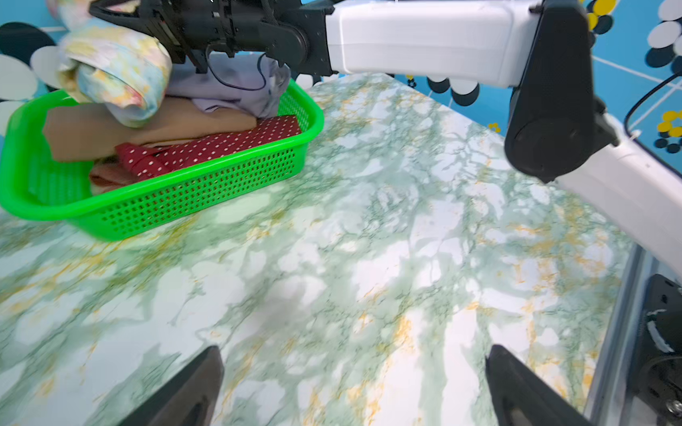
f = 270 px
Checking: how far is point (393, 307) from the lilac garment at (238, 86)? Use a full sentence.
The Euclidean distance from point (393, 307) to the lilac garment at (238, 86) measures 0.373 m.

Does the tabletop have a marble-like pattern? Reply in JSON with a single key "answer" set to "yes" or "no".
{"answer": "yes"}

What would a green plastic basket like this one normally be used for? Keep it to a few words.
Holding and storing small items

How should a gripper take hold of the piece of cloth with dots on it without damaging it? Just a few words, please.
Pinch a fold and lift gently

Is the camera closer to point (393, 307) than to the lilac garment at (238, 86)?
Yes

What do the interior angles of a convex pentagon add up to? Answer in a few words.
540 degrees

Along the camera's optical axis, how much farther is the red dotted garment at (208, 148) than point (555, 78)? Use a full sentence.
The red dotted garment at (208, 148) is more remote from the camera than point (555, 78) by 0.206 m.

